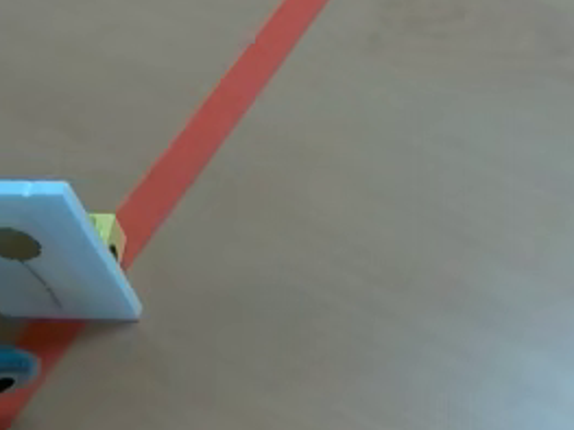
- range to the surface at 413,66: 0.409 metres
- straight-line distance the smooth wooden table at 570,22 to the surface at 295,287: 0.197 metres
- distance the surface at 25,223 to the surface at 81,171: 0.103 metres
- the smooth wooden table at 570,22 observed depth: 0.415 metres
- depth of the surface at 81,171: 0.396 metres
- the surface at 273,243 to the surface at 134,367 dist: 0.075 metres
- the surface at 568,215 depth estimate: 0.361 metres
- the surface at 25,223 z-depth: 0.295 metres
